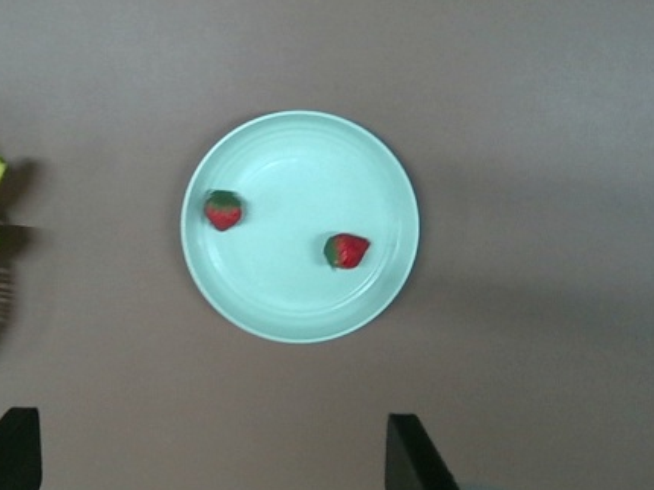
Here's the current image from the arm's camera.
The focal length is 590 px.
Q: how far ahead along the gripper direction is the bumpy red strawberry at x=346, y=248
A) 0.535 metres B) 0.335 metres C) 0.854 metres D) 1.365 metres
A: B
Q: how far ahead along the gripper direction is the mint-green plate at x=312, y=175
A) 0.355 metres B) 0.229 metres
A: A
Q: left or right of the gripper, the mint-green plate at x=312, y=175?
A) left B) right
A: B
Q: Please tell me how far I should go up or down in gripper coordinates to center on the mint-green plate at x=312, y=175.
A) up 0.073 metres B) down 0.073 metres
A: A
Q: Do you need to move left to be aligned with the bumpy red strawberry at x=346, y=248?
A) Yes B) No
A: B
